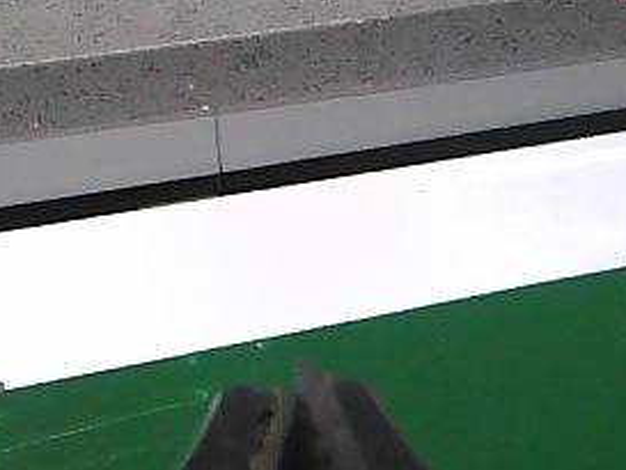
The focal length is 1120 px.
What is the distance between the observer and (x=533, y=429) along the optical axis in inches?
14.80

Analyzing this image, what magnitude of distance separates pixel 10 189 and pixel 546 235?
0.28 meters

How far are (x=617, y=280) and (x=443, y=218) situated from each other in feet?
0.52

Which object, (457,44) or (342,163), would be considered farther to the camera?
(342,163)

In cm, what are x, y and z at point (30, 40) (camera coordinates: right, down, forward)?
(-13.9, -9.6, 55.1)

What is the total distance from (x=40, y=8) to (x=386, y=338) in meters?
0.28

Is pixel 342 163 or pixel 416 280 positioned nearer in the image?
pixel 416 280

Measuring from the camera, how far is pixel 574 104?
632 millimetres

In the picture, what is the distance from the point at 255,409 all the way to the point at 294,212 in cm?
48.2

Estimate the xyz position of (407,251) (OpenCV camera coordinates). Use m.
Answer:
(0.047, 0.008, 0.561)

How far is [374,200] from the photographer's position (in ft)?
1.96

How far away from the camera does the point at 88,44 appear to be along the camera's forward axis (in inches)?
21.44

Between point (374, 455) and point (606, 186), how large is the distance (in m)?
0.52

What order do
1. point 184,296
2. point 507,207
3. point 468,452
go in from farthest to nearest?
point 507,207
point 184,296
point 468,452

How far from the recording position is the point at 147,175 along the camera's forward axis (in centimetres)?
59.8

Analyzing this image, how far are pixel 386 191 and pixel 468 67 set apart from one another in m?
0.08

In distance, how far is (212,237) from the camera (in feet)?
1.89

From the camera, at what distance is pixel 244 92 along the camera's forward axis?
0.57m

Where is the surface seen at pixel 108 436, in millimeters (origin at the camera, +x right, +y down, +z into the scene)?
(-69, 68, 379)

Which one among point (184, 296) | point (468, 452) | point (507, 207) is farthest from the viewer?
point (507, 207)

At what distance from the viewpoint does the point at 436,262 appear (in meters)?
0.55

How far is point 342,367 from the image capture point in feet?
1.32

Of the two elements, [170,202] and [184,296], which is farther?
[170,202]
